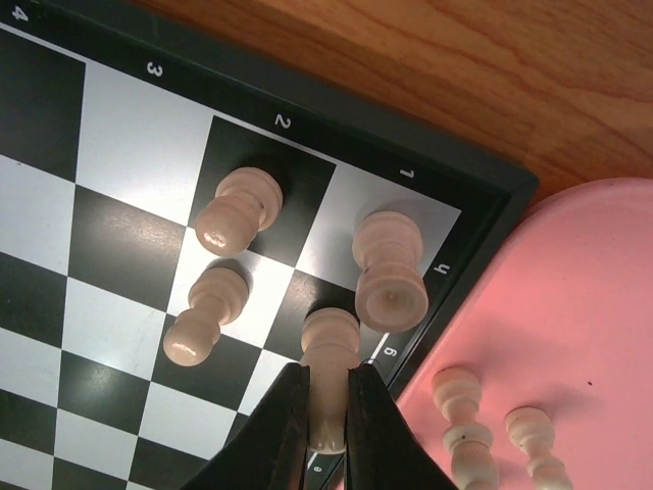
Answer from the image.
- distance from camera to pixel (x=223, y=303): 105 mm
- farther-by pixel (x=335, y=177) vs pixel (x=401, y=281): 24 mm
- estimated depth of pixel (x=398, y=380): 126 mm
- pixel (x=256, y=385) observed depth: 132 mm
